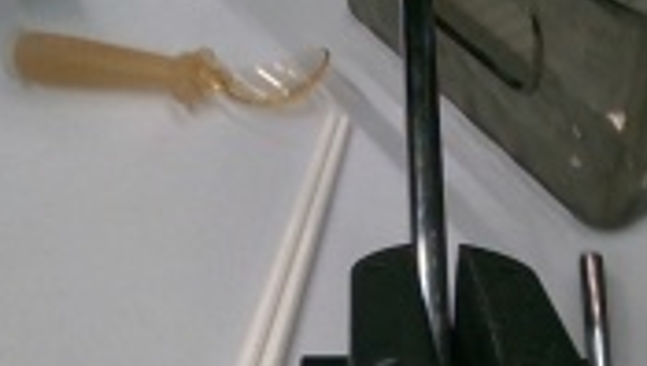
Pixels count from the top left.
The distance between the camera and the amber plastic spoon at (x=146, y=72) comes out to 29.7 cm.
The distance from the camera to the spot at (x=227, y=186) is 26.8 cm.
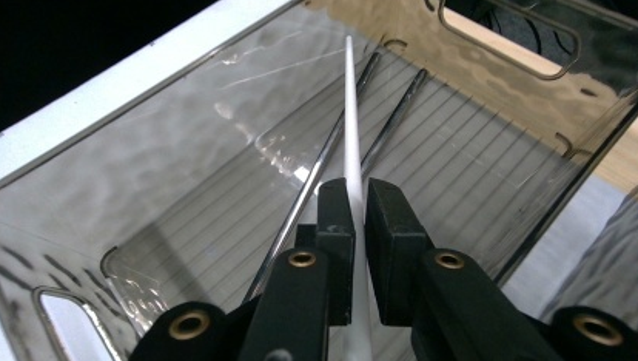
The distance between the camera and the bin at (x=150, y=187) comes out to 18.3 cm.
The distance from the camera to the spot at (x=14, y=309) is 11.0 cm.
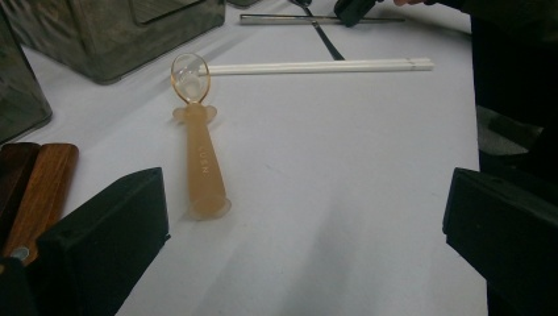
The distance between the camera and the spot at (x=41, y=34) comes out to 19.2 cm.
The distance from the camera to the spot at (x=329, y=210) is 16.6 cm.
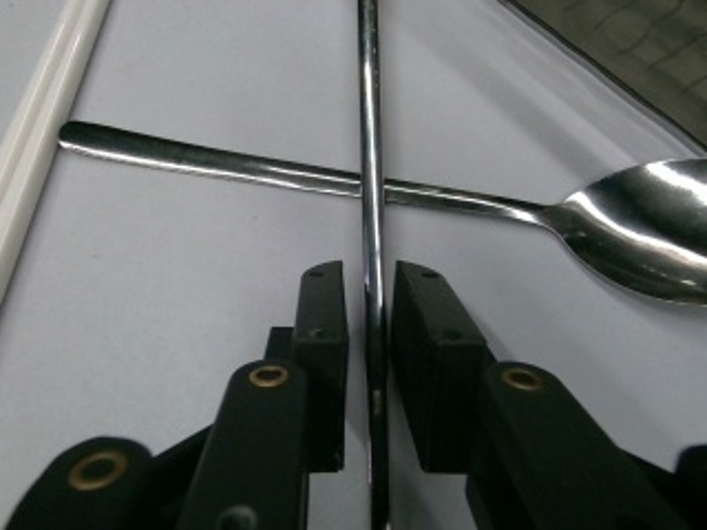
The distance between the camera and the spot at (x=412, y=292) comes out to 8.3 cm.
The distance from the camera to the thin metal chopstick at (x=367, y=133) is 12.9 cm.
